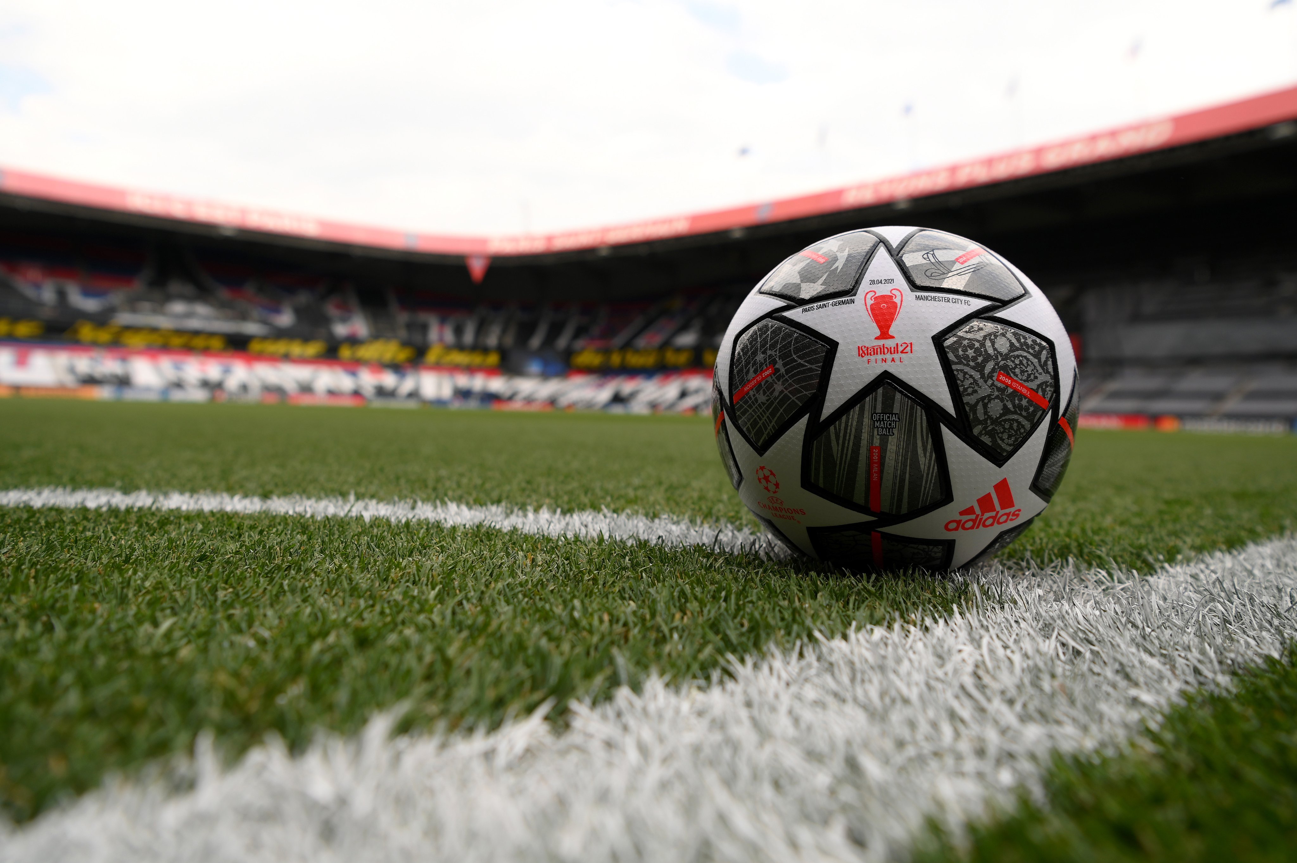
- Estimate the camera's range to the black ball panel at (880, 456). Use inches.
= 19.6
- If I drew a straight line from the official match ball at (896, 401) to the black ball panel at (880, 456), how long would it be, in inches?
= 1.3
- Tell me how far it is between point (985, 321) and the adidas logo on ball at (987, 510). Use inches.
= 4.6
